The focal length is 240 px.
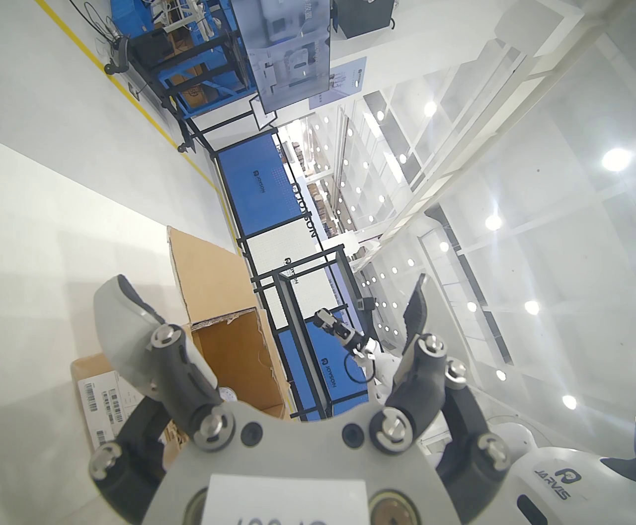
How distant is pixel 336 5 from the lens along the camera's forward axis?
8.120 ft

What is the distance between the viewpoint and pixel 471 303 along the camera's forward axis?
5.140 meters

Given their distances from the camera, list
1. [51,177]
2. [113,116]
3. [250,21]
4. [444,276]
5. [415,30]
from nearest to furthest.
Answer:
[51,177] < [113,116] < [250,21] < [415,30] < [444,276]

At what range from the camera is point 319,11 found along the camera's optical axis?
6.142 feet

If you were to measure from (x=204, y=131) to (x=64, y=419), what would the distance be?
12.197 feet

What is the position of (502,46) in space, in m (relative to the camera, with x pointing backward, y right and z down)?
(-3.585, 3.365, -3.722)

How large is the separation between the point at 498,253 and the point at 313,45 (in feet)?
15.215

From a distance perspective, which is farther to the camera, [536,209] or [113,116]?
[536,209]

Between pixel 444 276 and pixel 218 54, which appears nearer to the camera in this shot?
pixel 218 54

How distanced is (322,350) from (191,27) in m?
3.968

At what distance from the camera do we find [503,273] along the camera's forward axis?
441.9cm

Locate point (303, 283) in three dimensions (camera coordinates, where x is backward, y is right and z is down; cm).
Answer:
(-337.2, -0.1, 22.7)

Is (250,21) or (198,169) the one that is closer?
(250,21)

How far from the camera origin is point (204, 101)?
2990 mm

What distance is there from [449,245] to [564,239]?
1.927 meters

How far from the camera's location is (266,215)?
140.54 inches

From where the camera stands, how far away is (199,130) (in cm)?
326.0

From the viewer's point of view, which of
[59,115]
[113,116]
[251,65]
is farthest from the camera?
[251,65]

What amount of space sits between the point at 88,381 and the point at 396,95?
17.967ft

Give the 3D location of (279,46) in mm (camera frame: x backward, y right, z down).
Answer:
(-2058, -216, -1998)

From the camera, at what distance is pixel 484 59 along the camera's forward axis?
3.728 m

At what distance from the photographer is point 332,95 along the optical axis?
11.453ft

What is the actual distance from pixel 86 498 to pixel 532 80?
6543 mm
